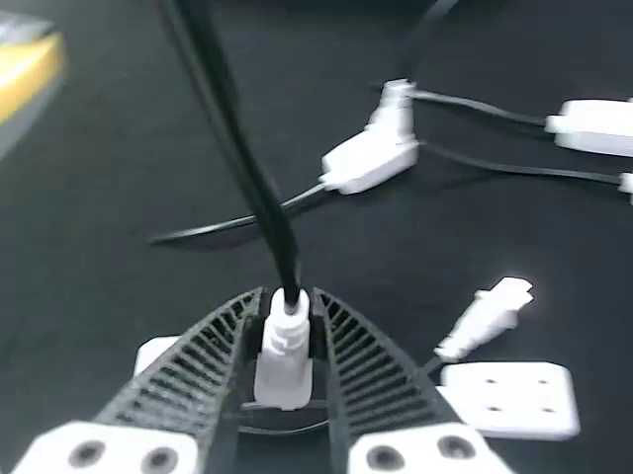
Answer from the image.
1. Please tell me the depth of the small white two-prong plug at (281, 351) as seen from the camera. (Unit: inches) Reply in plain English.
Approximately 4.7 in.
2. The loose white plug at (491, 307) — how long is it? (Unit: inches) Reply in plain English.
Maybe 2.2 in.
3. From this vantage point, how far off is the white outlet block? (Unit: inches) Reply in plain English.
7.6 in from the camera.
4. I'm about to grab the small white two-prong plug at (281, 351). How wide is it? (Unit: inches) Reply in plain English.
Something like 0.5 in.
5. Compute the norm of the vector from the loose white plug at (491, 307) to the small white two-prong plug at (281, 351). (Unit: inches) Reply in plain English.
About 5.7 in, straight-line.
